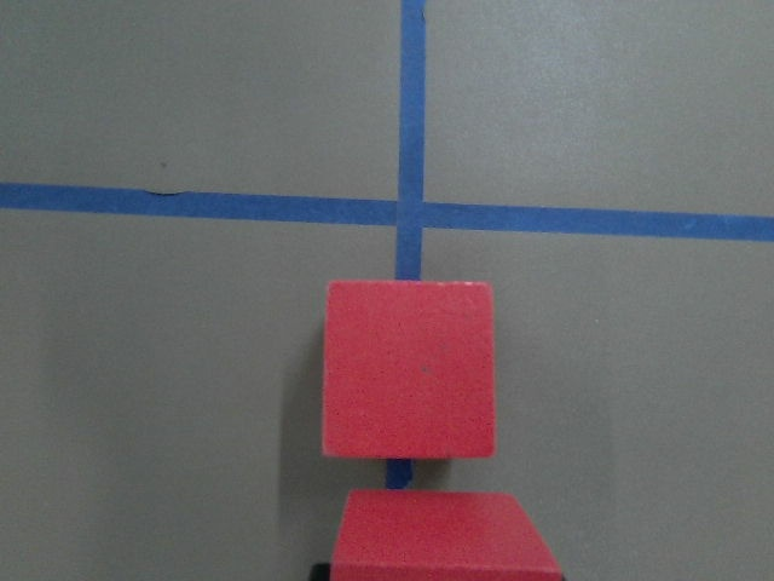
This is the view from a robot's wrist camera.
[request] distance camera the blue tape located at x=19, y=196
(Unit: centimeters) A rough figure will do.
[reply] 22 cm
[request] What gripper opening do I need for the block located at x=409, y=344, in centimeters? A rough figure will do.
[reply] 5 cm
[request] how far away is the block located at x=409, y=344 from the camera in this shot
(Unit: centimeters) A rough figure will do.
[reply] 16 cm
